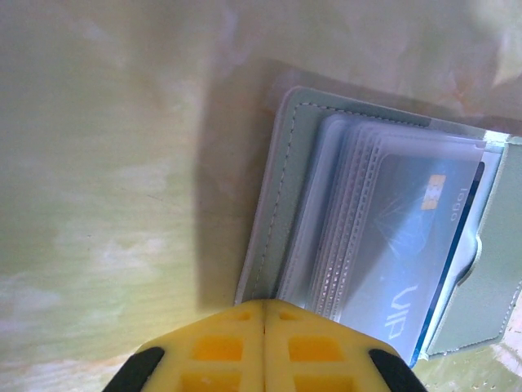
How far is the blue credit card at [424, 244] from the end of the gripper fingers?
About 54 millimetres straight-line.
